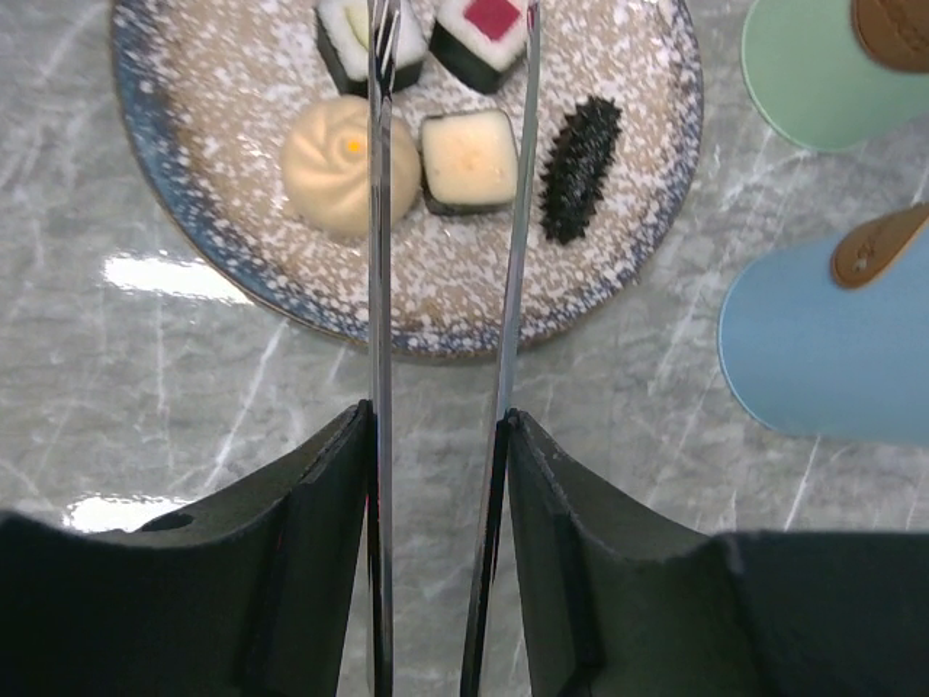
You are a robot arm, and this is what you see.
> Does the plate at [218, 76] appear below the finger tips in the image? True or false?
false
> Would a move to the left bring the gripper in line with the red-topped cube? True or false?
false
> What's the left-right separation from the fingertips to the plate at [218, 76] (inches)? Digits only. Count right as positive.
-4.1
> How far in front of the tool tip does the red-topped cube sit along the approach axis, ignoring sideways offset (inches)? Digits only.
7.6
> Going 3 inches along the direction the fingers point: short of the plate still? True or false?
true
